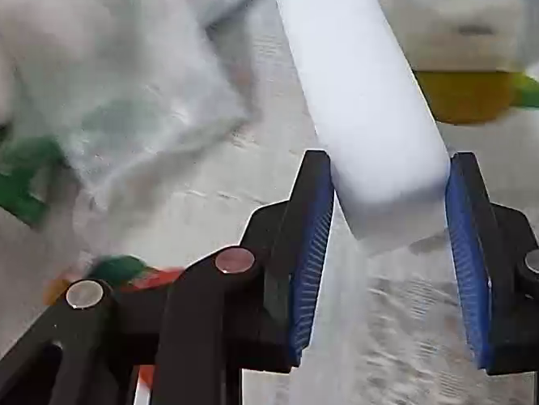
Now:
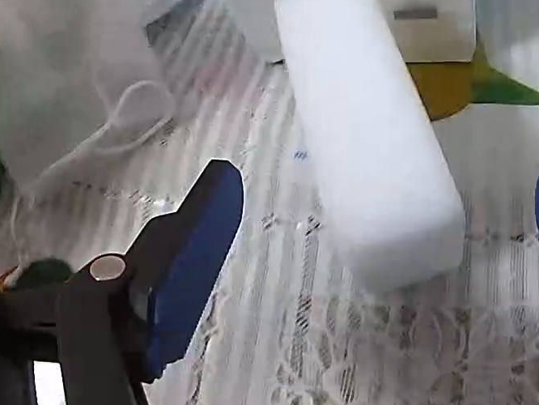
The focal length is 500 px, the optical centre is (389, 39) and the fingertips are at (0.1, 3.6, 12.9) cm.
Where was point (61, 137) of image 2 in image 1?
[127, 137]
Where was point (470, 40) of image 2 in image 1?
[516, 54]
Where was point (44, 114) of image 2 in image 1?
[109, 114]
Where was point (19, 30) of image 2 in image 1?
[78, 29]
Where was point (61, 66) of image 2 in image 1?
[125, 67]
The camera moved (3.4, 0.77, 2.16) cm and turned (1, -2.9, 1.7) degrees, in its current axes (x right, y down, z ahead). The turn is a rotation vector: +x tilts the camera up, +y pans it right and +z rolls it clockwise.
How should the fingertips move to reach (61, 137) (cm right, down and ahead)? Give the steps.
Same point in image 1: (127, 137)
Lens distortion: too large to triangulate
Depth ≈ 17.1 cm
Right of the camera ≈ -13.6 cm
Down from the camera ≈ 4.0 cm
Offset = (right, down, depth) - fingertips = (-13.6, 4.0, 17.1) - (0.1, 3.6, 12.9) = (-13.7, 0.4, 4.2) cm
If I closed now, would that point be between the fingertips? no
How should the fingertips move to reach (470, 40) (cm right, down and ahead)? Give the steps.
Same point in image 1: (516, 54)
Lens distortion: small
Corrected for the turn = (516, 54) rotated by (-1, 2.9, -1.7) degrees = (544, 59)
Disparity in x = 544 - 470 = 74 px
Pixels from centre = 544 - 389 = 155 px
Depth = (focal length · move right - pixels from centre · move ahead) / disparity = (500 · 3.4 - 155 · 2.16) / 74 = (1700 - 334.8) / 74 = 1365.2 / 74 = 18.4 cm
Right of the camera = (x - centre x) · depth / focal length = (470 - 389) · 18.4 / 500 = 3.0 cm
Down from the camera = (y - centre y) · depth / focal length = (40 - 39) · 18.4 / 500 = 0.0 cm
Offset = (right, down, depth) - fingertips = (3.0, 0.0, 18.4) - (0.1, 3.6, 12.9) = (2.9, -3.6, 5.5) cm
If I closed now, would that point be between the fingertips? no
